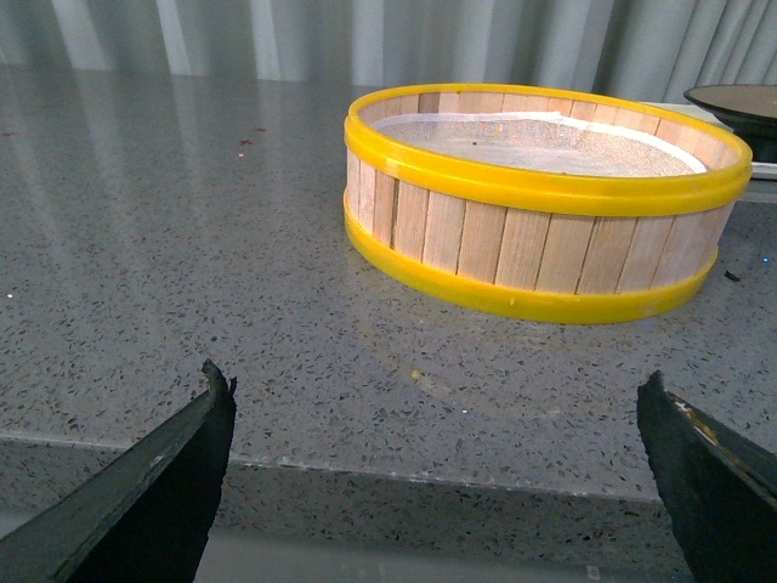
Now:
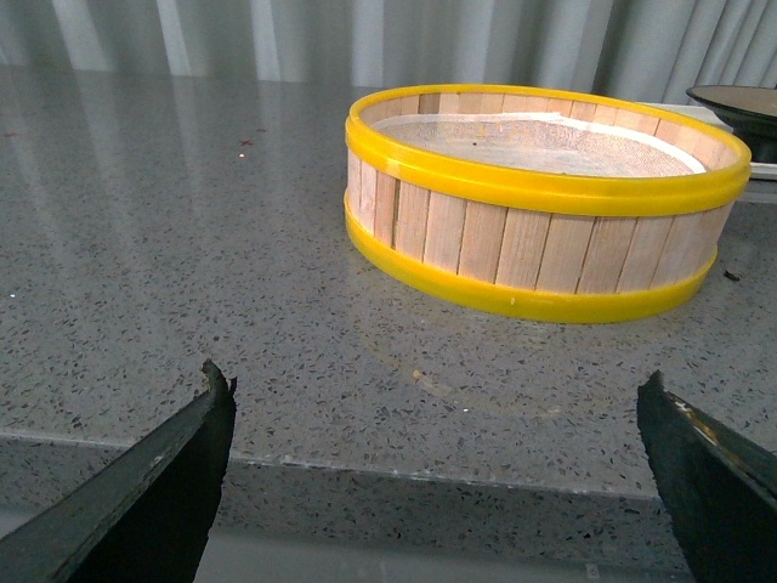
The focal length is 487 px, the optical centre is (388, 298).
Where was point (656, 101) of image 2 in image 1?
[657, 100]
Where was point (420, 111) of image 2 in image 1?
[420, 110]
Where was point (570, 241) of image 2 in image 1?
[569, 241]
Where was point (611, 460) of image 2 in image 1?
[610, 462]
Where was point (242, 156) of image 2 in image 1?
[241, 155]
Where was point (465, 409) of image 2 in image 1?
[464, 411]
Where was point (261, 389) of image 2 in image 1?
[259, 390]
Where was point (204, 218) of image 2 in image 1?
[203, 217]
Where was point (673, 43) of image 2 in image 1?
[673, 42]
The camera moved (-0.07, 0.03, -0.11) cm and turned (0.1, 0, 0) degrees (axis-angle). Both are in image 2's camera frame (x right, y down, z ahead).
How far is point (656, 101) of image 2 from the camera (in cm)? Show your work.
Match in image 1: (657, 100)
Lens distortion: small
With the camera's turn undone = (657, 100) rotated by (-0.1, 0, 0) degrees = (657, 101)
Parallax in x = 657 - 656 = 1 px, too small to triangulate
Depth ~ 69.6 cm
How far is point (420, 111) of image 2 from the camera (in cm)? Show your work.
Match in image 1: (420, 110)
Lens distortion: small
With the camera's turn undone = (420, 110) rotated by (-0.1, 0, 0) degrees = (420, 111)
Parallax in x = 420 - 420 = 0 px, too small to triangulate
Depth ~ 35.6 cm
